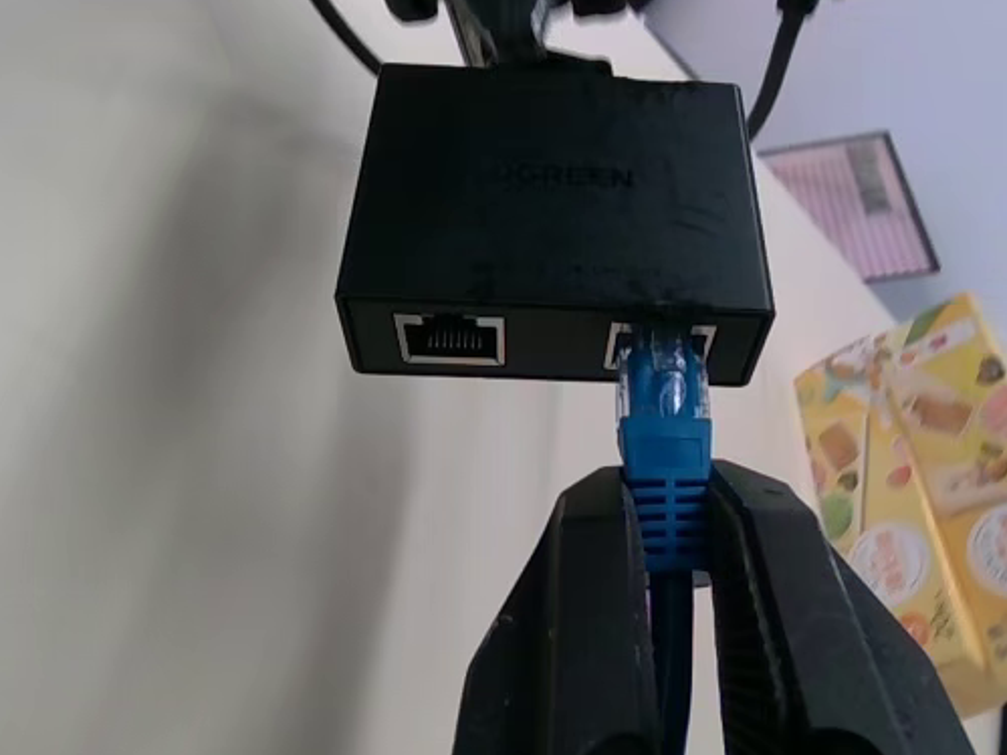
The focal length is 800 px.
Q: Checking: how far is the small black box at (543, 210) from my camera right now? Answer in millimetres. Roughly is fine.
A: Somewhere near 122 mm.
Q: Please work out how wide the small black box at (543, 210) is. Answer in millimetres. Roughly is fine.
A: 61 mm wide.
